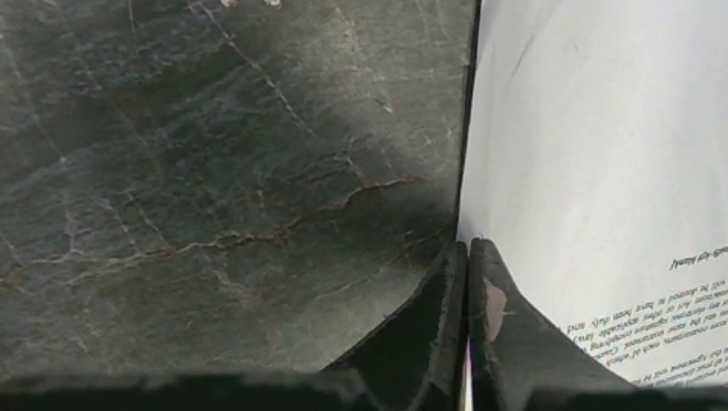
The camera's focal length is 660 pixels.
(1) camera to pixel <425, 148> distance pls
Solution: 13.5 centimeters.
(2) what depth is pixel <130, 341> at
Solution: 13.4 centimeters.
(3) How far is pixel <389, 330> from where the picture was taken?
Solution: 9.4 centimeters.
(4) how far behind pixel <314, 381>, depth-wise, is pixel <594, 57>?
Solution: 10.2 centimeters.
